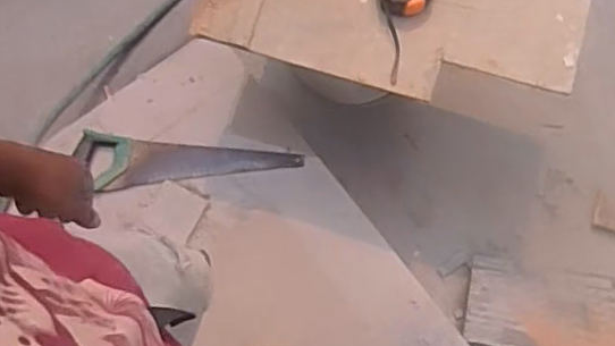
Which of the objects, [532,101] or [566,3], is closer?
[566,3]

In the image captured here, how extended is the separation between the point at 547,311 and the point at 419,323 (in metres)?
0.27

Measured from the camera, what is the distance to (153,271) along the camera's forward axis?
73.3 cm

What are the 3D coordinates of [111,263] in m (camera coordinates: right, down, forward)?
(-0.164, 0.076, 0.608)

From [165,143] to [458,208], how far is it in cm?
60.0

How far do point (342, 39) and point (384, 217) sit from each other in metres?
0.43

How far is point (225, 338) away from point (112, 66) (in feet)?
2.02

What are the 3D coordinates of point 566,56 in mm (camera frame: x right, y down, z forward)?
(408, -184, 1122)

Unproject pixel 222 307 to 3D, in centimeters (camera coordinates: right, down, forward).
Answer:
(-15.6, 24.9, 134.1)

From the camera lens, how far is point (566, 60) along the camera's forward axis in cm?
111.8

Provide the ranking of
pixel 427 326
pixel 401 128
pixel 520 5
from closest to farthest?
1. pixel 520 5
2. pixel 427 326
3. pixel 401 128

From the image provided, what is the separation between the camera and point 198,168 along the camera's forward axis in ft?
4.58

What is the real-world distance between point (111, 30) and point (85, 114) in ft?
0.78

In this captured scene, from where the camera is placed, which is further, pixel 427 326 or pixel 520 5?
pixel 427 326

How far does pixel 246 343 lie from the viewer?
1321 millimetres

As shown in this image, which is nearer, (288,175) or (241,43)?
(241,43)

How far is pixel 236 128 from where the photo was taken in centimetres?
149.2

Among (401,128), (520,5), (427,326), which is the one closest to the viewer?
(520,5)

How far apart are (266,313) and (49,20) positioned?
2.612ft

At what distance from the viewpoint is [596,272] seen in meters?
1.40

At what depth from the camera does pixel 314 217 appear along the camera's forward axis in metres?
1.37

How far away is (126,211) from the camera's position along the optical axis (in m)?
1.37

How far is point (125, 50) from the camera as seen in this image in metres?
1.54
